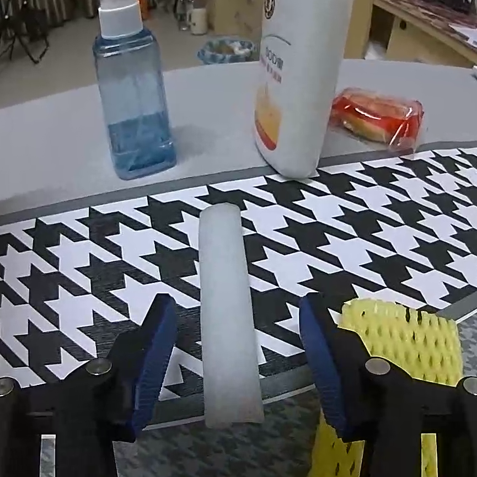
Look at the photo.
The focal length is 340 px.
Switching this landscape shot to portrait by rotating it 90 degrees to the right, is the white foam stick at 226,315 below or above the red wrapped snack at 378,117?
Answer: above
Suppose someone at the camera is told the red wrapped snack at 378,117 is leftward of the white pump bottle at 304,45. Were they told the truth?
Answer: no
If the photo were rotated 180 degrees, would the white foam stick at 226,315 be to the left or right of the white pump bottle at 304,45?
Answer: right
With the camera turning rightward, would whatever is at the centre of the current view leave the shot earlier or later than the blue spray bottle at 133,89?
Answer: later
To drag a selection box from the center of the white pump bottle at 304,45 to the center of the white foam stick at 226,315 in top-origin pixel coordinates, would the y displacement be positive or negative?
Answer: positive
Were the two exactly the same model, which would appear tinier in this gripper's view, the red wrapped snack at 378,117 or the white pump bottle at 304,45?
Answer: the red wrapped snack
